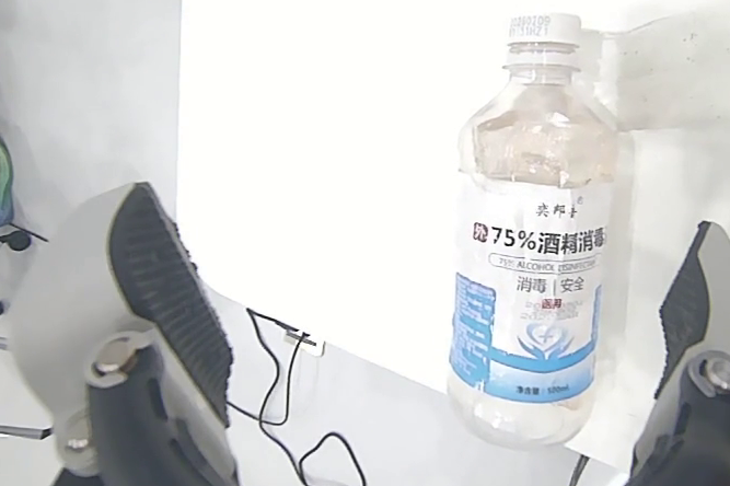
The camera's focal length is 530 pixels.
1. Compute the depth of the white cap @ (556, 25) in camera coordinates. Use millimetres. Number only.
194
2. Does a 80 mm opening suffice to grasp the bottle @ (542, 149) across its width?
Yep
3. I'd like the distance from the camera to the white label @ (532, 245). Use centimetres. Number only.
20.2
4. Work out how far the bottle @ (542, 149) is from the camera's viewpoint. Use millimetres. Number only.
197
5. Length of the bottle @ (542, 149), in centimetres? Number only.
17.4
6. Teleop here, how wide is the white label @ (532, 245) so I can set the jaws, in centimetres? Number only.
6.0
